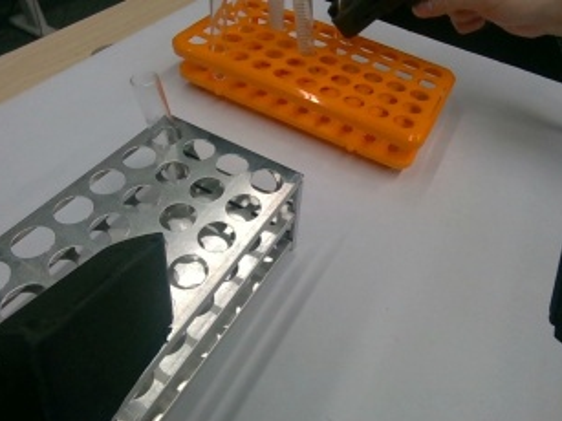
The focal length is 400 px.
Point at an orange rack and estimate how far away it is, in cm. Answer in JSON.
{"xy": [359, 94], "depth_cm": 34.0}
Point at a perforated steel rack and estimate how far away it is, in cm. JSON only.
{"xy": [191, 187], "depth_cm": 21.8}
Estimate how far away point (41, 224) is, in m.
0.192
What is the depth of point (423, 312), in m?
0.273
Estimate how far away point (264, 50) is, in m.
0.362
